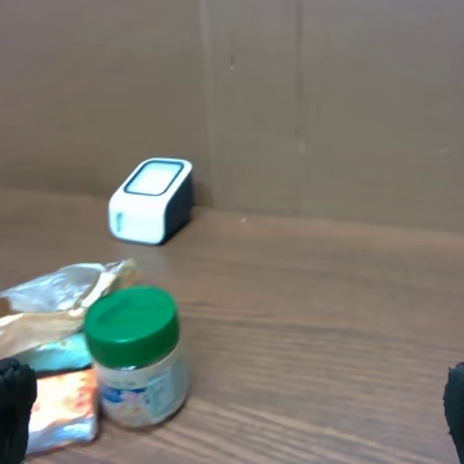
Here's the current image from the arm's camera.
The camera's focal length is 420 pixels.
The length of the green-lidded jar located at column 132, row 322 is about 10 centimeters.
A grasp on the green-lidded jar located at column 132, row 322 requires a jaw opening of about 6 centimeters.
